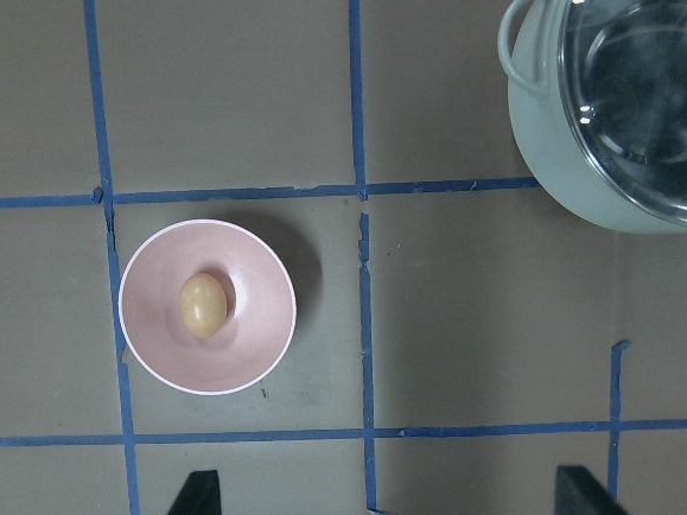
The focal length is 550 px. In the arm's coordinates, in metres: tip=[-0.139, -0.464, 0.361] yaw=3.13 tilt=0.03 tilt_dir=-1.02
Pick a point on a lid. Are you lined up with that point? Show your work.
Lid: pixel (637, 58)
Going straight down, the gripper lands at: (364, 314)
Error right in the image ~ 0.225 m
Error up in the image ~ 0.212 m
Image right, in the arm's axes = (cos(yaw), sin(yaw)) = (cos(3.13), sin(3.13)) = (-1.000, 0.012)
Image up, in the arm's axes = (-sin(yaw), cos(yaw)) = (-0.012, -1.000)
Move = error right * image right + error up * image up = 0.225 * (-1.000, 0.012) + 0.212 * (-0.012, -1.000) = (-0.228, -0.209) m
Target = tip + move = (-0.139, -0.464) + (-0.228, -0.209) = (-0.367, -0.673) m
Length of the move = sqrt((-0.228)**2 + (-0.209)**2) = 0.309 m
Lined up (within 0.02 m)? 0.309 >= 0.02, so no
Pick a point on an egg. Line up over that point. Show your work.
Egg: pixel (202, 296)
Going straight down, the gripper lands at: (364, 314)
Error right in the image ~ -0.143 m
Error up in the image ~ 0.024 m
Image right, in the arm's axes = (cos(yaw), sin(yaw)) = (cos(3.13), sin(3.13)) = (-1.000, 0.012)
Image up, in the arm's axes = (-sin(yaw), cos(yaw)) = (-0.012, -1.000)
Move = error right * image right + error up * image up = -0.143 * (-1.000, 0.012) + 0.024 * (-0.012, -1.000) = (0.143, -0.026) m
Target = tip + move = (-0.139, -0.464) + (0.143, -0.026) = (0.004, -0.490) m
Length of the move = sqrt(0.143**2 + (-0.026)**2) = 0.145 m
Lined up before moving (within 0.02 m)? 0.145 >= 0.02, so no
